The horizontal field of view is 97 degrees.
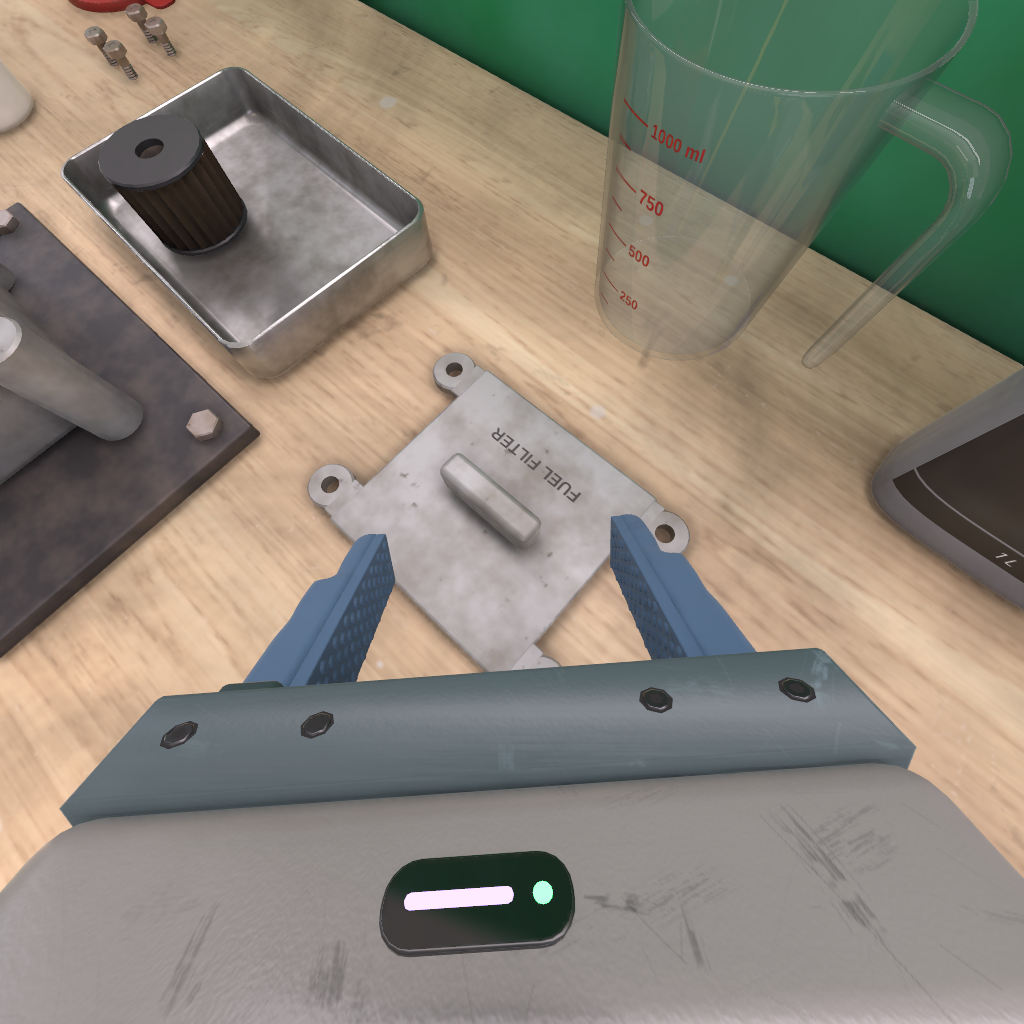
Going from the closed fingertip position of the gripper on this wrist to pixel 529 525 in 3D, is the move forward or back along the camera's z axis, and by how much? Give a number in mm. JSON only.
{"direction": "forward", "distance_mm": 57}

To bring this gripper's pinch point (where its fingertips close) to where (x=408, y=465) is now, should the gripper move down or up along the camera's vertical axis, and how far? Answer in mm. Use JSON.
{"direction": "up", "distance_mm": 40}

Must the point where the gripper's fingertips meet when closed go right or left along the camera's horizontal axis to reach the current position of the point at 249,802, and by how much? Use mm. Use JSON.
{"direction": "left", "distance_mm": 30}

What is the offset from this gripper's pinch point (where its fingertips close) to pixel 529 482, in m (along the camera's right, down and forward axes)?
(0.014, -0.030, 0.088)

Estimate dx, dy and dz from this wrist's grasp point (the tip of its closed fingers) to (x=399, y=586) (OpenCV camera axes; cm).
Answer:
(-5.4, 2.5, 7.3)

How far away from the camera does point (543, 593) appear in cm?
23.2

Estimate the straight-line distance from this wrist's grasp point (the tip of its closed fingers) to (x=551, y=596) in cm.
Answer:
7.8

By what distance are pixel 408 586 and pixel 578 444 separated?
121mm

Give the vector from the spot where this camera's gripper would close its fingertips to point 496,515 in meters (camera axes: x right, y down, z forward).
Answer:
(-0.003, -0.012, 0.060)

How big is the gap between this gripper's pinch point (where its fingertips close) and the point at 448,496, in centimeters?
9.5

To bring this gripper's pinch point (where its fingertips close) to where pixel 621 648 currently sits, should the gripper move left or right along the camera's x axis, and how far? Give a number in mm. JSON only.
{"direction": "right", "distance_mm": 60}

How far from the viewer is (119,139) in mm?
284

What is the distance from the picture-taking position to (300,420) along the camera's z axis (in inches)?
10.94

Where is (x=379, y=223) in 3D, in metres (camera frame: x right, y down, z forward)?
(-0.094, -0.205, 0.323)

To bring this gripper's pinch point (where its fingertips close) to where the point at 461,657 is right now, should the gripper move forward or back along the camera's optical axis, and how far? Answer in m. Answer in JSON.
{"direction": "forward", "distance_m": 0.068}

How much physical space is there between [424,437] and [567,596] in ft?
0.396

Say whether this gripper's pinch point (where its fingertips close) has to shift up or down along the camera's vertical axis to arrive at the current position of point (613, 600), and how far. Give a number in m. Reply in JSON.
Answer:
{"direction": "down", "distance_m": 0.033}

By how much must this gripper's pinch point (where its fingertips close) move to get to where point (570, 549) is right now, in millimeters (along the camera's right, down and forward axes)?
(35, 6, 75)

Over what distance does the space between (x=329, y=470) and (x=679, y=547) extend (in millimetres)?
197

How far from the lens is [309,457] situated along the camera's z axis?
270 millimetres
